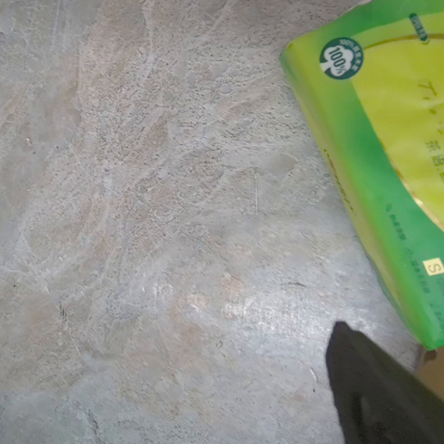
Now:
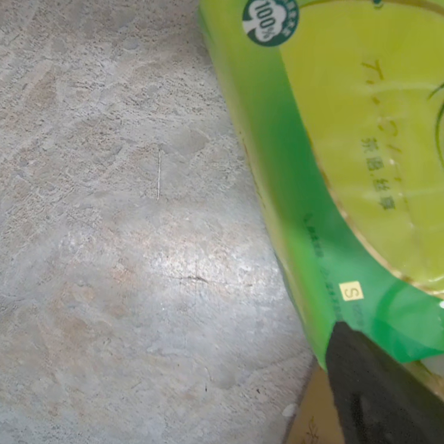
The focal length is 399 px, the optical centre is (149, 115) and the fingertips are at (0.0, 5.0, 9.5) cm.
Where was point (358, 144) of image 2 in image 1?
[423, 146]
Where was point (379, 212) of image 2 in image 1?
out of view
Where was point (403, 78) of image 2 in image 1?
out of view
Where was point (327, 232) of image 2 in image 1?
[406, 217]
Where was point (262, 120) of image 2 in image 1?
[342, 134]
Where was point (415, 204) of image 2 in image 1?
out of view
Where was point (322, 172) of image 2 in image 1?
[396, 169]
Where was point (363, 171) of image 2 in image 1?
[430, 167]
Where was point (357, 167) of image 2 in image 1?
[424, 163]
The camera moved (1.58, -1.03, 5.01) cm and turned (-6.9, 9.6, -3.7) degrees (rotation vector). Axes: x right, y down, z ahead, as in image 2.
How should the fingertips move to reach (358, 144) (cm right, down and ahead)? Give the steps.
In image 1: (423, 146)
Lens distortion: small
Without the rotation = (423, 146) rotated by (6.9, -9.6, 3.7) degrees = (332, 111)
Parallax in y = 111 - 144 = -33 px
Pixels from centre = 111 - 115 = -4 px
Depth = (focal length * move down - pixels from centre * move ahead) / parallax = (399 * (-1.03) - (-4) * 5.01) / (-33) = (-410.97 - (-20.04)) / (-33) = -390.93 / (-33) = 11.8 cm
Right of the camera = (x - centre x) * depth / focal length = (358 - 149) * 11.8 / 399 = 6.2 cm
Down from the camera = (y - centre y) * depth / focal length = (144 - 115) * 11.8 / 399 = 0.9 cm
Offset = (right, down, depth) - fingertips = (6.2, 0.9, 11.8) - (0.0, 5.0, 9.5) = (6.2, -4.1, 2.3) cm
Between the fingers? no
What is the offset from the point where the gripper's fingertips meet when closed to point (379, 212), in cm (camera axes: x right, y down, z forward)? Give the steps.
In image 1: out of view, so can't triangulate
Estimated depth ≈ 11.7 cm
Right of the camera ≈ 6.8 cm
Down from the camera ≈ 2.7 cm
Offset = (right, down, depth) - fingertips = (6.8, 2.7, 11.7) - (0.0, 5.0, 9.5) = (6.8, -2.3, 2.2) cm
Between the fingers? no
